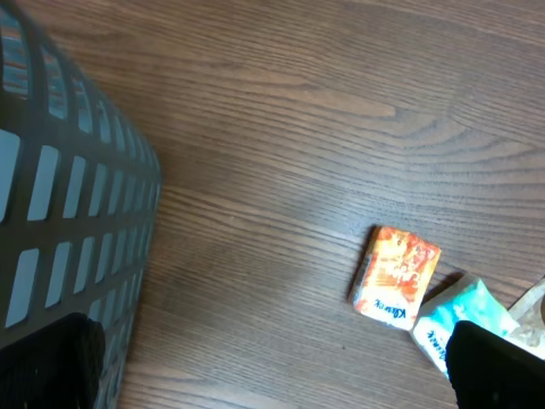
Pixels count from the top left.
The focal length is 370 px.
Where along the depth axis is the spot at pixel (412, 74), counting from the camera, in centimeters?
33.5 cm
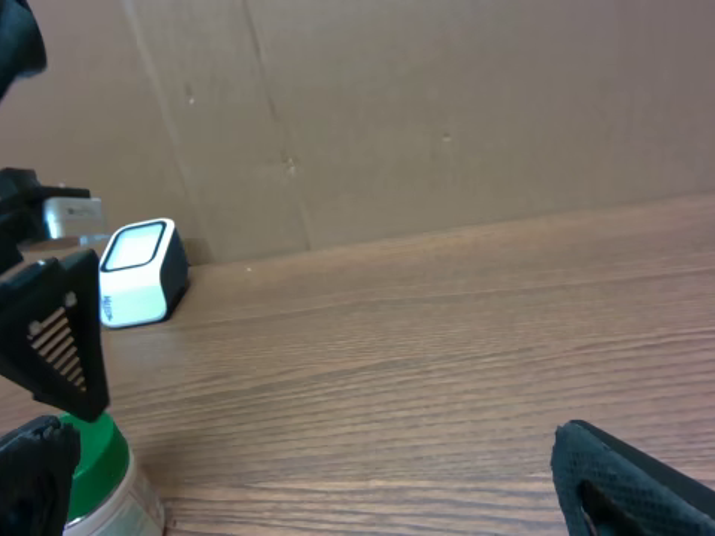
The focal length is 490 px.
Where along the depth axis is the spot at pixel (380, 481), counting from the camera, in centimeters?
30.4 cm
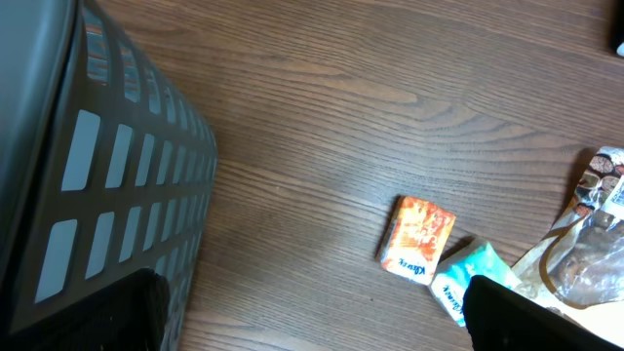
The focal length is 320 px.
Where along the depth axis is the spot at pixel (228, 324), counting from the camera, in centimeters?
33.6 cm
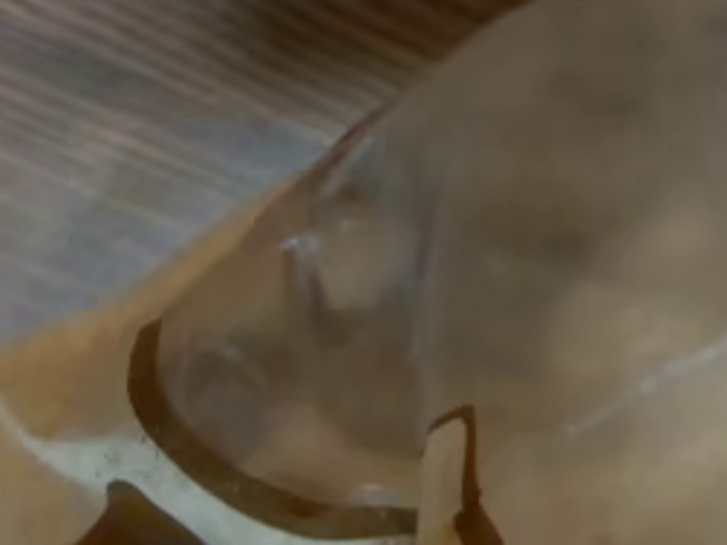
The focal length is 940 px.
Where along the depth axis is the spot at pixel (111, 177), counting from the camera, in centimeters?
20.4 cm
